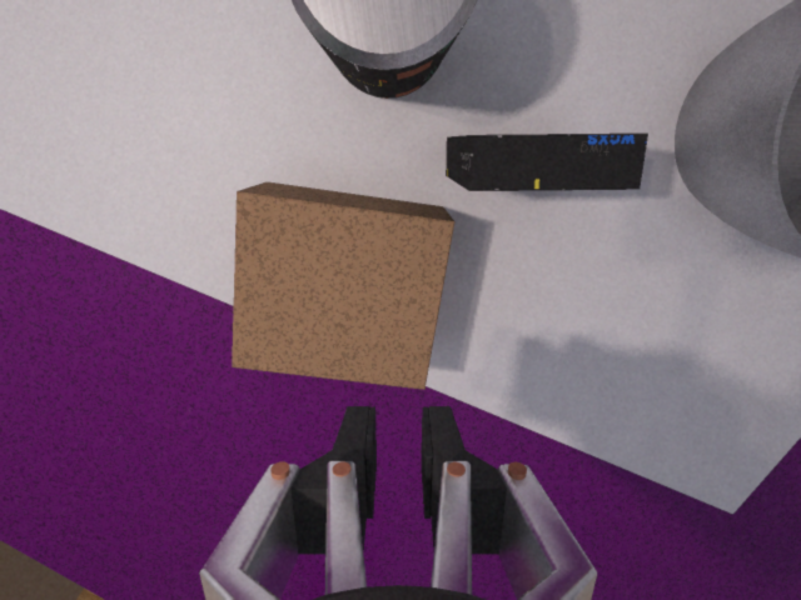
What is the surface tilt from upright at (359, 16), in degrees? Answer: 90 deg
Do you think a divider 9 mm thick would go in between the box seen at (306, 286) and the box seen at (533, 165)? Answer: Yes
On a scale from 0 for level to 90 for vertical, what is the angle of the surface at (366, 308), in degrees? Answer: 0 deg
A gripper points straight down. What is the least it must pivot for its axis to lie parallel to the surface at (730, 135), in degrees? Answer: 4 deg
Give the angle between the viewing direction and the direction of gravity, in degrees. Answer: 19 deg
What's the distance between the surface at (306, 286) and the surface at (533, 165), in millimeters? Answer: 127 mm
